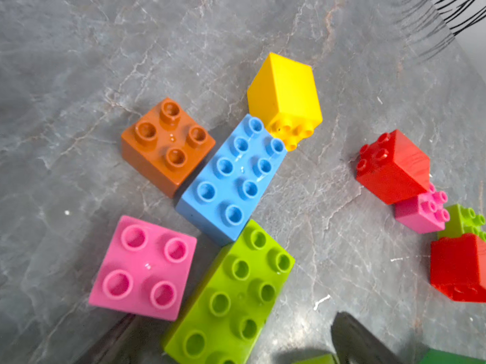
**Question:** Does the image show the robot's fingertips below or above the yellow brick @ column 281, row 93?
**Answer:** Below.

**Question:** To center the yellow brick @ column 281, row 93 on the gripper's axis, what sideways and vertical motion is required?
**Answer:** 1.0 inches right and 3.2 inches up.

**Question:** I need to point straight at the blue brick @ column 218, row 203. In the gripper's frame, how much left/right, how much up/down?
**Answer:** 0.4 inches left and 1.6 inches up.

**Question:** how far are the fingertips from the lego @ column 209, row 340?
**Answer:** 0.5 inches.

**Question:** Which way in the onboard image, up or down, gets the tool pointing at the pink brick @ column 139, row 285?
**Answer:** Up.

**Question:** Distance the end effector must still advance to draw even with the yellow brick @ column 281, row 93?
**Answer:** 3.1 inches.

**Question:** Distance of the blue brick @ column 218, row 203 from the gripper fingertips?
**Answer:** 2.1 inches.

